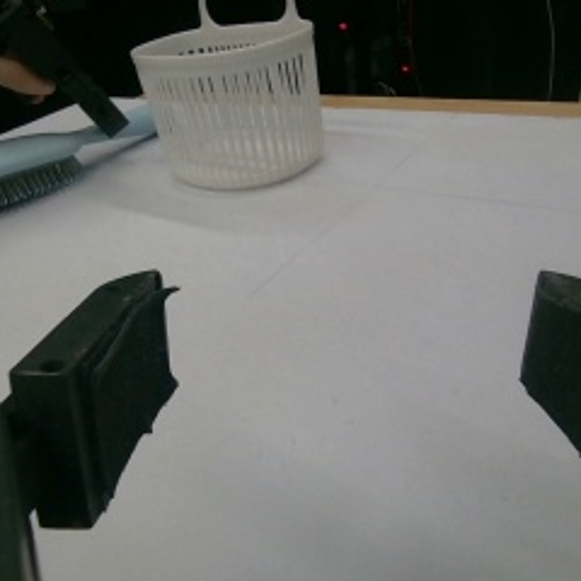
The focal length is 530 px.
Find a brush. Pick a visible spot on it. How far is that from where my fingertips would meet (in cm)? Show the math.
Where the fingertips would meet: pixel (345, 320), depth: about 11.2 cm
Brush: pixel (18, 165), depth: about 40.1 cm
Ahead = object depth - fingertip depth = 40.1 - 11.2 = 28.9 cm
Right of the fingertips: about -22.8 cm
Down from the fingertips: about -10.2 cm
Straight-line distance = sqrt(ahead^2 + right^2 + down^2) = sqrt(28.9^2 + (-22.8)^2 + (-10.2)^2) = 38.2 cm
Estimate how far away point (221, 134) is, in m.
0.347
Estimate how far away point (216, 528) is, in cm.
16.3
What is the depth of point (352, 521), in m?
0.158
